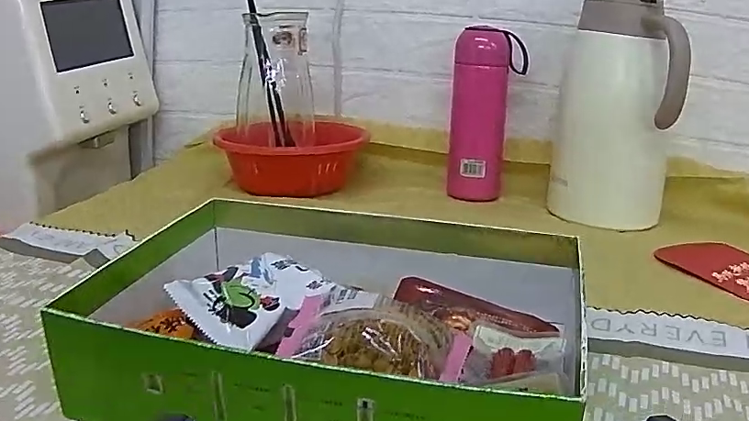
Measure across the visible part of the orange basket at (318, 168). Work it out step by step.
Physical size ≈ 14.3 cm
Edges: (230, 165), (355, 156)
Apparent size = sqrt((355 - 230)^2 + (165 - 156)^2) = 125 px
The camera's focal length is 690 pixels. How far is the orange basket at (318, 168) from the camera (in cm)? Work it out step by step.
Distance from the camera = focal length * physical size / apparent size = 690 * 14.3 / 125 = 78.9 cm
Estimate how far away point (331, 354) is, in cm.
31.5
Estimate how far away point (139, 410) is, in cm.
32.4
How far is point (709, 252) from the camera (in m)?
0.642
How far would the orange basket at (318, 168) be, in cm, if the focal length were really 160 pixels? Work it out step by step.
Distance from the camera = focal length * physical size / apparent size = 160 * 14.3 / 125 = 18.3 cm
